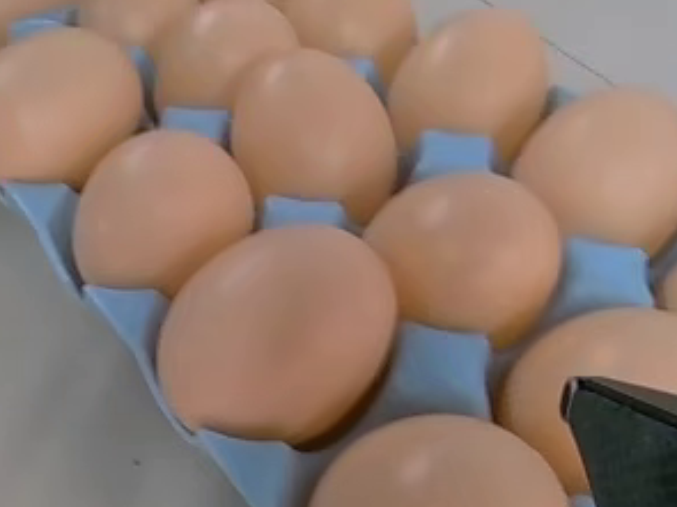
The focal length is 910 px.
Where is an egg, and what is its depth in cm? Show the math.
Location: (276, 340)
Edge pixels: (159, 334), (393, 334)
Span in the image = 393 - 159 = 234 px
Real span ≈ 4.6 cm
Depth = focal length · real span / span in the image = 910 · 4.6 / 234 = 17.9 cm
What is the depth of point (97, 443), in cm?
21.5
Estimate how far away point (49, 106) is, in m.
0.228
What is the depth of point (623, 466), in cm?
9.2
